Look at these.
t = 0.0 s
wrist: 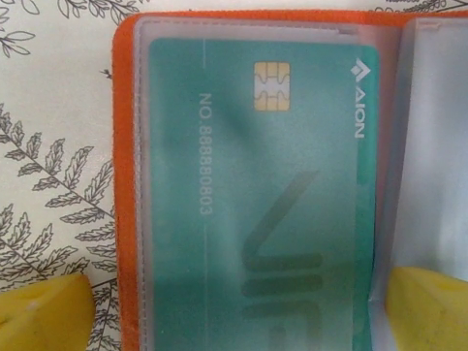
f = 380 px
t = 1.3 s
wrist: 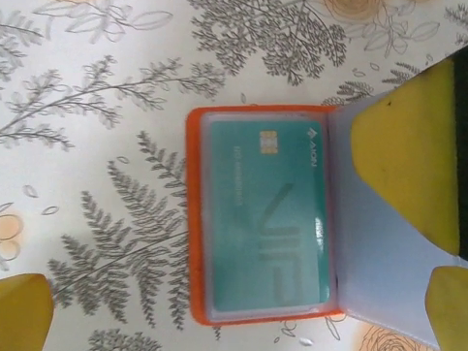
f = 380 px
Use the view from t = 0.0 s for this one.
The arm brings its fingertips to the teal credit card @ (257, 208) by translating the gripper 4mm to the right, 22mm up and 2mm forward.
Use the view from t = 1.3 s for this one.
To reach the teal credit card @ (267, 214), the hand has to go right.
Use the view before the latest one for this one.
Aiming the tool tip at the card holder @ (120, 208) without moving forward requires 28mm to the left and 20mm up.
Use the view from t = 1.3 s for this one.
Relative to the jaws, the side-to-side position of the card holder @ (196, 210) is 18mm to the left.
